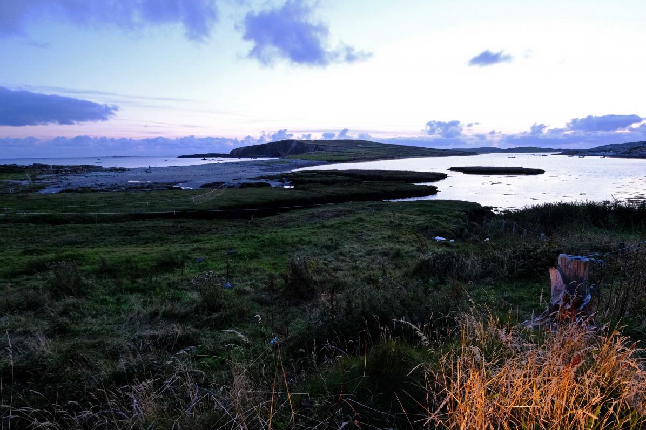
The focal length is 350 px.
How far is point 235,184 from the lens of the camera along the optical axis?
55.7 metres

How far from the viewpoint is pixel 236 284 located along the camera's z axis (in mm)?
11544

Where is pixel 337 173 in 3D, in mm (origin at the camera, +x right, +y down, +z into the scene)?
(3197, -9051, 78686)

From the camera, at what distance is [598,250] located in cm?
1241

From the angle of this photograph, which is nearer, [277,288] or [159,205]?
[277,288]

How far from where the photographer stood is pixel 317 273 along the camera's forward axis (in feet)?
40.1

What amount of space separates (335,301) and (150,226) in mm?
20644

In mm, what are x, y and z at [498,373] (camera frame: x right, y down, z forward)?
(1529, 1378, 3042)

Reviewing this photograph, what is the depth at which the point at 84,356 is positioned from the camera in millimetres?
5878

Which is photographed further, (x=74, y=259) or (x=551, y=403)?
(x=74, y=259)

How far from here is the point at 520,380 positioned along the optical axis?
283 cm

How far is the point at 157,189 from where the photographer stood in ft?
168

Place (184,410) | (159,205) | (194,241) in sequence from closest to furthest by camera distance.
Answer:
(184,410) → (194,241) → (159,205)

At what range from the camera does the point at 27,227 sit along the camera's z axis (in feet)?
74.7

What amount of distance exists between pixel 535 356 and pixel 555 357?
20 cm

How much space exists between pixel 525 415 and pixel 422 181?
6892 centimetres

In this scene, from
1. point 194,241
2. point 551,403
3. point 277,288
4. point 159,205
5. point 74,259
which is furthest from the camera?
point 159,205

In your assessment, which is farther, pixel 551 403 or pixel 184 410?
pixel 184 410

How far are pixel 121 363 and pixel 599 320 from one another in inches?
289

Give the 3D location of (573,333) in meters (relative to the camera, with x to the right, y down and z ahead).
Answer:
(2.66, 1.26, 3.71)

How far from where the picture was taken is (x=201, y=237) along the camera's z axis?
2128cm

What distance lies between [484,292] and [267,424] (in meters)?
7.28

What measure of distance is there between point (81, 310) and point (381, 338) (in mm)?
7777
